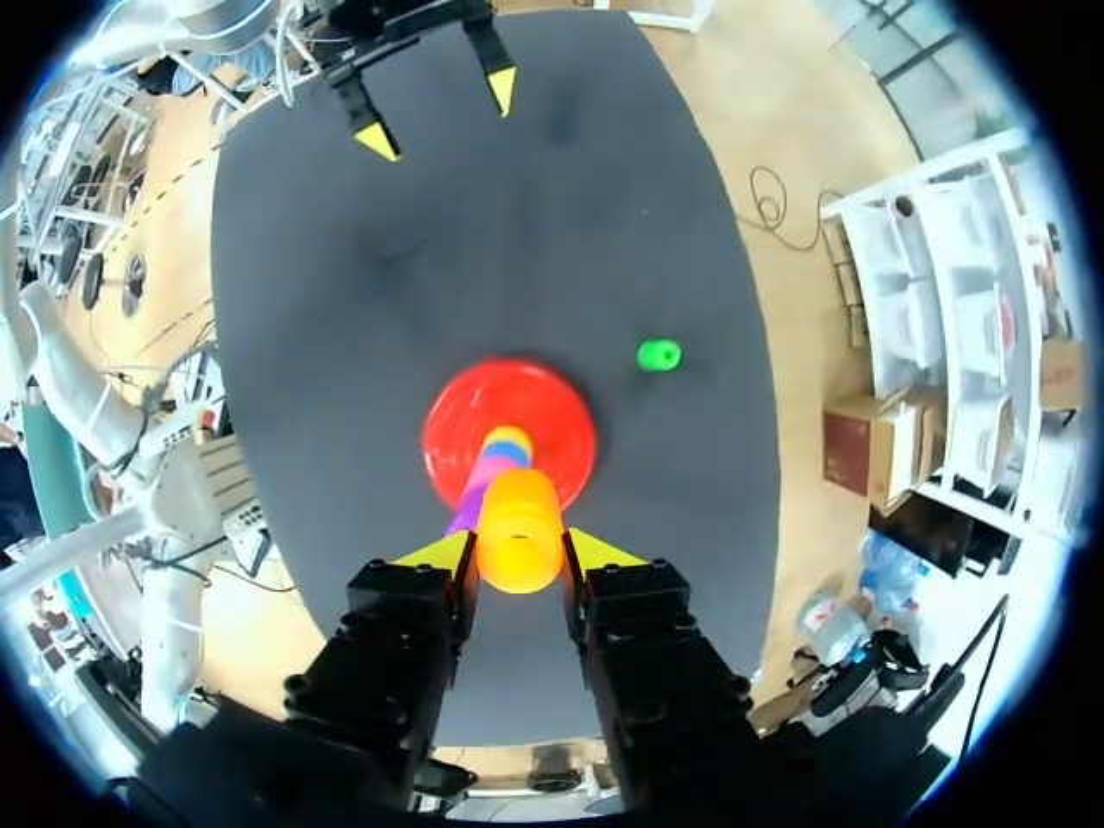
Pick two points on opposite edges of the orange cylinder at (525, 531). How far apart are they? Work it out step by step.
Actual span ≈ 2.6 cm
Edges: (476, 531), (563, 531)
Span in the image = 563 - 476 = 87 px
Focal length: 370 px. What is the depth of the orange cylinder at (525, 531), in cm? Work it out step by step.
Depth = focal length · actual span / span in the image = 370 · 2.6 / 87 = 11.1 cm
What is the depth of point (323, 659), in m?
0.05
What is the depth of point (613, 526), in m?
0.38
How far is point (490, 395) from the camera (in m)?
0.34
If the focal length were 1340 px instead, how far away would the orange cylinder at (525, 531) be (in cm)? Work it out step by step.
Depth = focal length · actual span / span in the image = 1340 · 2.6 / 87 = 40.0 cm
